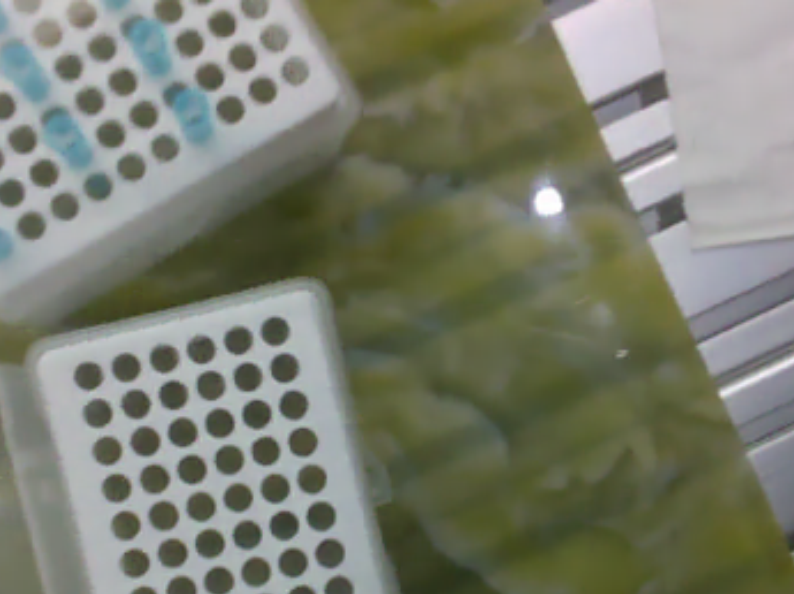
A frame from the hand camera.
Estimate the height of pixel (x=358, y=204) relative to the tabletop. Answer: 0.0 inches
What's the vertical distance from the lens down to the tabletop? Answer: 13.3 inches
